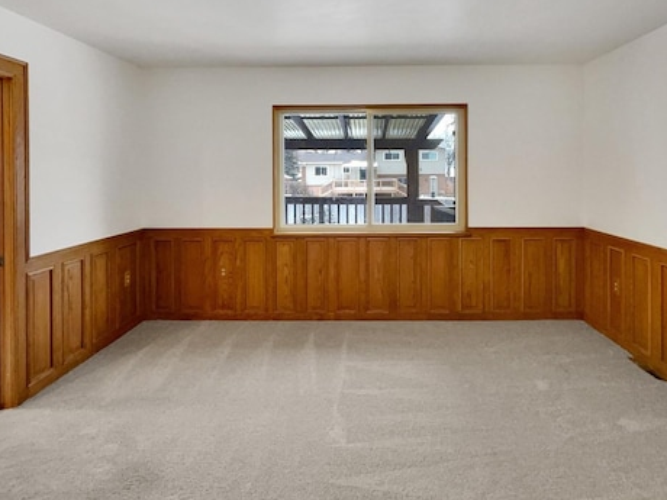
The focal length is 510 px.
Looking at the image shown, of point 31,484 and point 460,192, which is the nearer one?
point 31,484

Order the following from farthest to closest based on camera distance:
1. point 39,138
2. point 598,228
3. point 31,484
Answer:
point 598,228, point 39,138, point 31,484

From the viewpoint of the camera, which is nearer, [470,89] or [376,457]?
[376,457]

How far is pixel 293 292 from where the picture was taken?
4976 mm

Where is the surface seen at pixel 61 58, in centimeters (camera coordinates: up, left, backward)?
(138, 195, -371)

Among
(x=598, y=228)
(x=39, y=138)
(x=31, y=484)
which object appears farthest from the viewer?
(x=598, y=228)

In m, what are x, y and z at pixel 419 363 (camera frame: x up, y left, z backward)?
(-0.84, -0.65, -3.82)

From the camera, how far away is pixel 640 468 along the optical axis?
2.36 metres

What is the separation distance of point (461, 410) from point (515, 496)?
82 centimetres

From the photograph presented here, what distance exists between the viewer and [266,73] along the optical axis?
4.83 metres

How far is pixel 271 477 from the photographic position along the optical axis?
7.94ft

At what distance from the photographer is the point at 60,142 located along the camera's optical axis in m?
3.75

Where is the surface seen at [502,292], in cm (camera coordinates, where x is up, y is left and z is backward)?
(-40, -163, -480)

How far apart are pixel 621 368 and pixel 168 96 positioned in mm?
4556

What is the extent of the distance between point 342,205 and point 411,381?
2.14 m

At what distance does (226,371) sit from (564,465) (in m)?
2.30

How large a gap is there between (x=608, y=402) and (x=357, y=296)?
2.43 m

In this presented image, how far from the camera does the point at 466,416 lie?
295cm

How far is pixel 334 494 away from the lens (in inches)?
89.6

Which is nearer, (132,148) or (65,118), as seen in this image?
(65,118)

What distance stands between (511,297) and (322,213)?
6.61ft

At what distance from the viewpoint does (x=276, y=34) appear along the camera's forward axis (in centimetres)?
365

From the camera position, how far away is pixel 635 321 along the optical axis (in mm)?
3812
